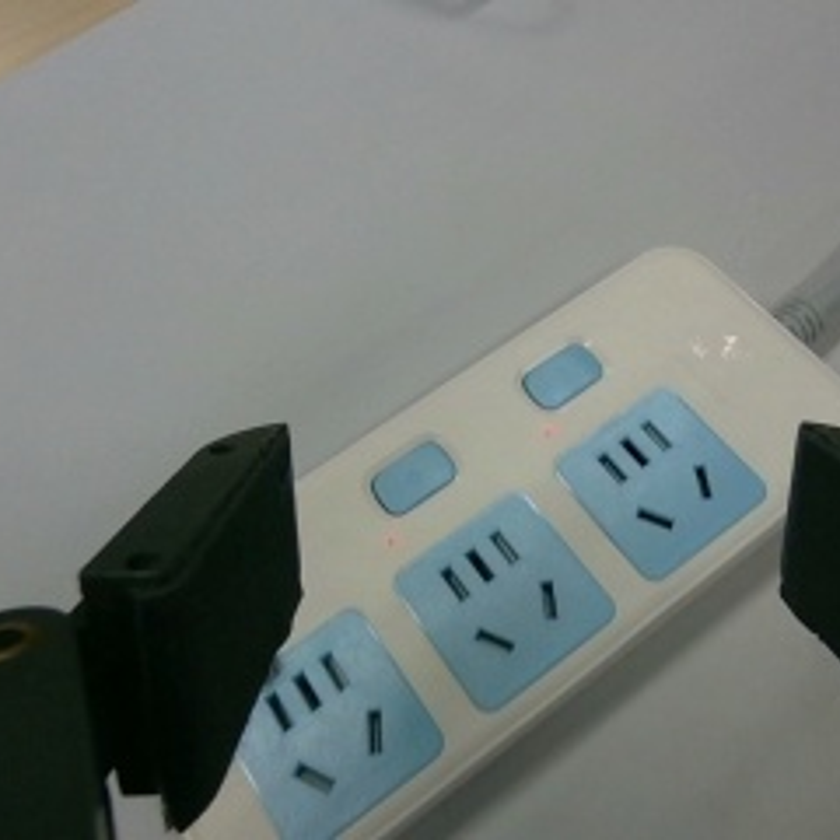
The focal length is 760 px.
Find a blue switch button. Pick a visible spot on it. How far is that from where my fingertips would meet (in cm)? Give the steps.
Where the fingertips would meet: pixel (547, 471), depth: about 11.4 cm
Blue switch button: pixel (568, 372), depth: about 17.8 cm
Ahead = object depth - fingertip depth = 17.8 - 11.4 = 6.4 cm
Right of the fingertips: about 1.0 cm
Down from the fingertips: about -1.9 cm
Total distance = sqrt(ahead^2 + right^2 + down^2) = sqrt(6.4^2 + 1.0^2 + (-1.9)^2) = 6.8 cm
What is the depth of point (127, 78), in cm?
27.8
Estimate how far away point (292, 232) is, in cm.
24.0
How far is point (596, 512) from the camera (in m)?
0.162
